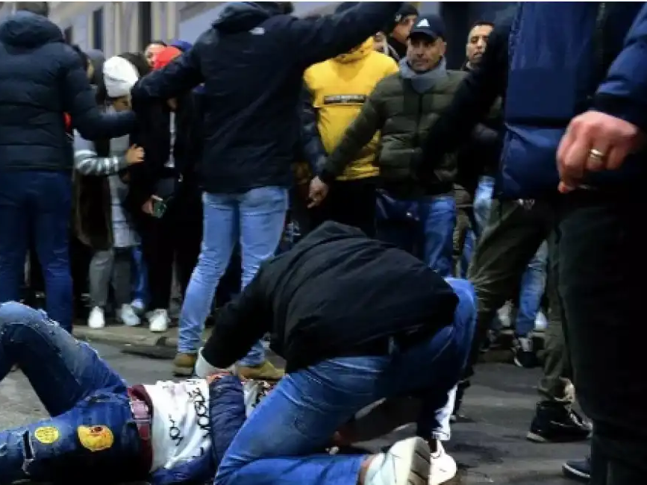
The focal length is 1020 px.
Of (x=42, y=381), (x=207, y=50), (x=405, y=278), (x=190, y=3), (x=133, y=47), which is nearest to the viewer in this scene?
(x=405, y=278)

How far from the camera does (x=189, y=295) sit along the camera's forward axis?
4.33m

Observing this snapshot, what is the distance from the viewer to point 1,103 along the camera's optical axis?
4.64 meters

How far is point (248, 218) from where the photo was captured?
4.23 metres

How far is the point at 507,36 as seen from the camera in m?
2.87

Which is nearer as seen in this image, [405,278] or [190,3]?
[405,278]

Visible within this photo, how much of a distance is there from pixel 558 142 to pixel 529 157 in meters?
0.09

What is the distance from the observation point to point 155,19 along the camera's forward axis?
14416 millimetres

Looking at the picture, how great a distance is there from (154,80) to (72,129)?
119cm

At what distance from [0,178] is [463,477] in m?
2.69

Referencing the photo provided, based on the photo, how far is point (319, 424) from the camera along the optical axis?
8.09ft

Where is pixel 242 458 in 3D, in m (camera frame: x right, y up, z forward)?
(-0.19, -0.52, 2.47)

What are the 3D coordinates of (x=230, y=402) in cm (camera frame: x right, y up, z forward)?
(-25, -43, 272)

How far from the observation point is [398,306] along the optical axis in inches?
93.7

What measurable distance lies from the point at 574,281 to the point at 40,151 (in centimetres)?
342

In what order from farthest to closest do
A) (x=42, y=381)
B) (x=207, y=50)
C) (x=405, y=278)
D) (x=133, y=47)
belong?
(x=133, y=47) → (x=207, y=50) → (x=42, y=381) → (x=405, y=278)

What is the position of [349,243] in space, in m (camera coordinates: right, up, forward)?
(0.06, 0.00, 2.51)

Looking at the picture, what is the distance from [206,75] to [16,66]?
37.2 inches

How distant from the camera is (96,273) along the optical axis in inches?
239

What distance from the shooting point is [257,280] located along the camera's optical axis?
2535 millimetres

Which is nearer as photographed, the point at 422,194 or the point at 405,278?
the point at 405,278

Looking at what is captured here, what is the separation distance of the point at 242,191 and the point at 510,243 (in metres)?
1.43

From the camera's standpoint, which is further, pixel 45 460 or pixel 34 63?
pixel 34 63
